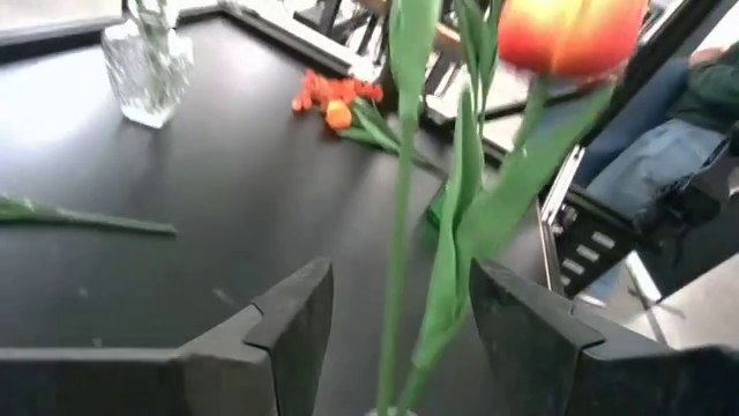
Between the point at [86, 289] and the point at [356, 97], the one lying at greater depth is the point at [356, 97].
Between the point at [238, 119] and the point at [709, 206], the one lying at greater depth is the point at [709, 206].
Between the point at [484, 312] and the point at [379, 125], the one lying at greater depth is the point at [379, 125].
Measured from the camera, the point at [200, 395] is 39 millimeters away.
